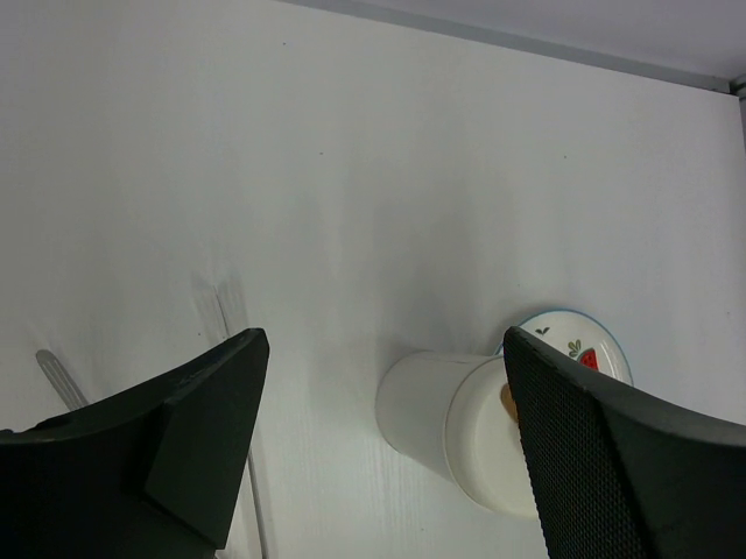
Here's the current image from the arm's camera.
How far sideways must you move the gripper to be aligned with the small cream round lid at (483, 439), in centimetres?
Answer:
right: 6.4 centimetres
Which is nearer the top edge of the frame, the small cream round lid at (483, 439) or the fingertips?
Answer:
the fingertips
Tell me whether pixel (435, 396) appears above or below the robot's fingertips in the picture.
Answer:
below
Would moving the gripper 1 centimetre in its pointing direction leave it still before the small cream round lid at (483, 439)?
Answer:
yes
